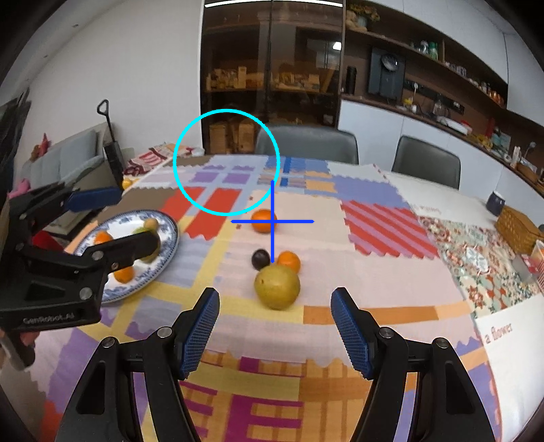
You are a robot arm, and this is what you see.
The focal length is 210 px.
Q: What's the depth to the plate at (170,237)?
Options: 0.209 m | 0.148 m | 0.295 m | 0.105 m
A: 0.295 m
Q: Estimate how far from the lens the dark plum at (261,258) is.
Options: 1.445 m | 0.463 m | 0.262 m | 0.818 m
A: 0.262 m
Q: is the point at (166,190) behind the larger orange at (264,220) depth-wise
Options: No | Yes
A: Yes
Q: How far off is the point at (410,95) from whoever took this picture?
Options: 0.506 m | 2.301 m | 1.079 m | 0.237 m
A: 1.079 m
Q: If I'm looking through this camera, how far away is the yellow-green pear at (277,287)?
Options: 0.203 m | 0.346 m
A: 0.203 m
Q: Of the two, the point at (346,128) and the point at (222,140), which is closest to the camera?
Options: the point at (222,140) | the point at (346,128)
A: the point at (346,128)
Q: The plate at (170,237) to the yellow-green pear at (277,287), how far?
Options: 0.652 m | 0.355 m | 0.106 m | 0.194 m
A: 0.194 m
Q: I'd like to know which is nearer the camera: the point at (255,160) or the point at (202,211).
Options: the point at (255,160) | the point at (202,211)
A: the point at (202,211)
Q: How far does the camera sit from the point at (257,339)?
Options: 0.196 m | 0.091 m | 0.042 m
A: 0.196 m
